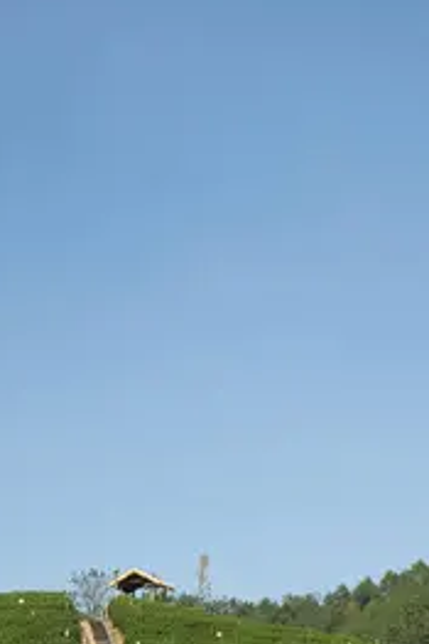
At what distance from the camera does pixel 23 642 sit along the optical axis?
60498 mm

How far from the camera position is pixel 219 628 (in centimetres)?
6707

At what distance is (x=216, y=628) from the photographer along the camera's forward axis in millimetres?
66886

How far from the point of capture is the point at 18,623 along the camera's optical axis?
6596 cm

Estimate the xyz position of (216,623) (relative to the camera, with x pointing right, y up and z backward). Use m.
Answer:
(0.13, -15.13, -68.57)

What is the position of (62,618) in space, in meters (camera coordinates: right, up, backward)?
(-7.54, -14.79, -68.29)

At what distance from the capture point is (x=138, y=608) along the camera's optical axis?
2787 inches

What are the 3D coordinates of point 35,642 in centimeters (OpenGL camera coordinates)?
(-784, -1413, -6033)

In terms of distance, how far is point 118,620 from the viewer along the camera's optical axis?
67172mm

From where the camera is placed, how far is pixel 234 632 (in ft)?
218

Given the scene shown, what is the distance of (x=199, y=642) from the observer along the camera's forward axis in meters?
61.7

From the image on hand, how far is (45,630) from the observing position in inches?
2527
